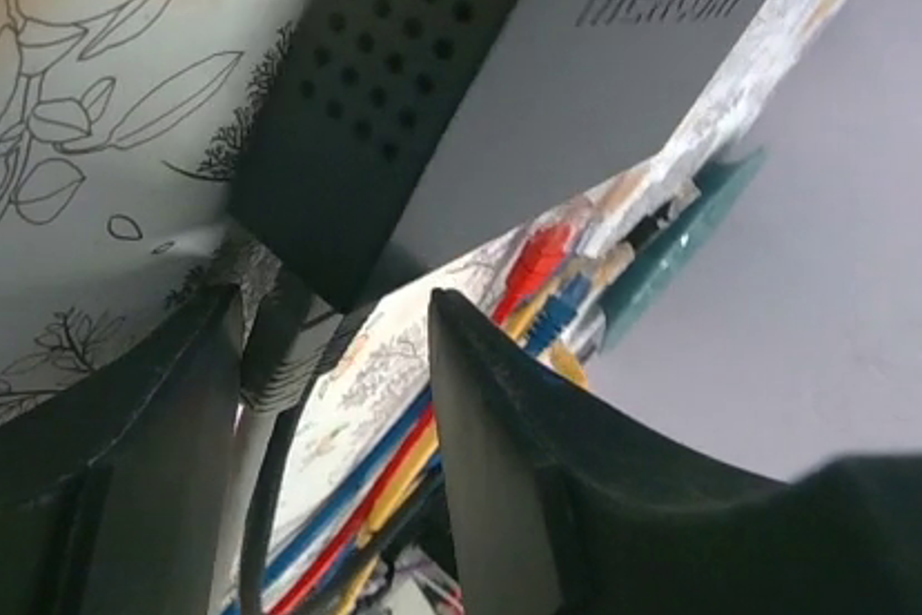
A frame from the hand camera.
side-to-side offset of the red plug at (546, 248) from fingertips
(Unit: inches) Right by 3 in
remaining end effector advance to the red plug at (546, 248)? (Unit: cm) 10 cm
